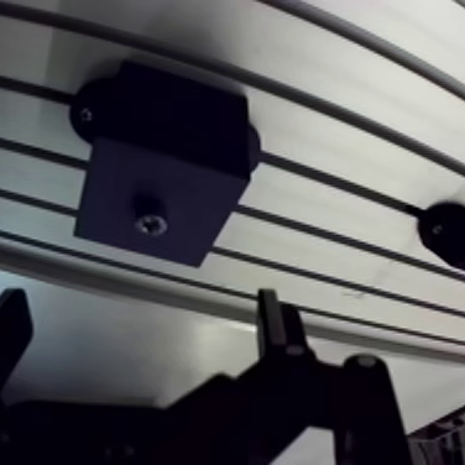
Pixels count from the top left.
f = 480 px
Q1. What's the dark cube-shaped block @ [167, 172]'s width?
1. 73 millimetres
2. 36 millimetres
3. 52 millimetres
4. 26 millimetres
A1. 1

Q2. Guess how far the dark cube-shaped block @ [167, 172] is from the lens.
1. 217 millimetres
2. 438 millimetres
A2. 1

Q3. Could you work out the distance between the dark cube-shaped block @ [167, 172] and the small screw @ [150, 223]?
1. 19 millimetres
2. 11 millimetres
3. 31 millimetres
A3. 3

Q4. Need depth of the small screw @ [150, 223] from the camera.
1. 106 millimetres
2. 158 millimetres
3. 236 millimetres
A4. 3

